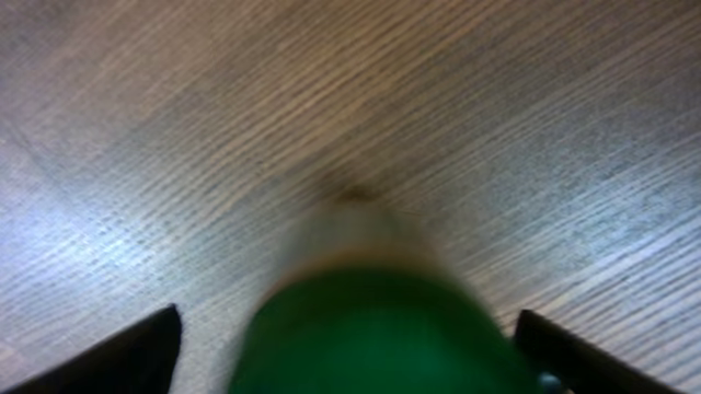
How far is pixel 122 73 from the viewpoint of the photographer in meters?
0.144

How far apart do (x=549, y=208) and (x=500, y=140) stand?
0.038 metres

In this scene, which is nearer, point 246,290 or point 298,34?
point 298,34

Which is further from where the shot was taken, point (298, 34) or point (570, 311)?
point (570, 311)

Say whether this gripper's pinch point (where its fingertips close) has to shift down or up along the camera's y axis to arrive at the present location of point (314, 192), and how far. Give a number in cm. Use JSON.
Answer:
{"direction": "up", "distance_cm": 3.7}

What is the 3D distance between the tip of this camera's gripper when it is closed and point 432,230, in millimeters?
75

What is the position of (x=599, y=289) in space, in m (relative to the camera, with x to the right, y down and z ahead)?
(0.116, 0.043, 0.161)

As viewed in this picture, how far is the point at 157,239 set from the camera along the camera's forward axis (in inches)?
6.26

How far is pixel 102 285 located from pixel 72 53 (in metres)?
0.102

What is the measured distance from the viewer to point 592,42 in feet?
0.456

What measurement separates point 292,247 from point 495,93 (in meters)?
0.107

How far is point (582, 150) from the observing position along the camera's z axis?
0.148m

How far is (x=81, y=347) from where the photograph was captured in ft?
0.562

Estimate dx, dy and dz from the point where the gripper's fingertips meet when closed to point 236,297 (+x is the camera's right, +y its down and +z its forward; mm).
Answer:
(-51, 12, 70)

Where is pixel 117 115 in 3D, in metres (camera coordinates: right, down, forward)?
(-0.096, -0.034, 0.148)

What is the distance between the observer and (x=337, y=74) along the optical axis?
0.143 metres

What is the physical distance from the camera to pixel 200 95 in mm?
146

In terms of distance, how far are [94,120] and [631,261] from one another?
0.795ft

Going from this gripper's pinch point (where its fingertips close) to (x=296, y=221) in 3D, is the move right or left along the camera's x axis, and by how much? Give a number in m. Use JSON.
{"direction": "left", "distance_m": 0.022}

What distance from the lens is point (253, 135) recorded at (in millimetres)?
149

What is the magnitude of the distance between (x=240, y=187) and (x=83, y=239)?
0.077 meters

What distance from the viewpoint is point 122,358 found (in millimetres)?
70

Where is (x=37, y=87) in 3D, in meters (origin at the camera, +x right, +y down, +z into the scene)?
(-0.128, -0.046, 0.146)

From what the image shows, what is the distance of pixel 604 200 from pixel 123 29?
0.213 meters
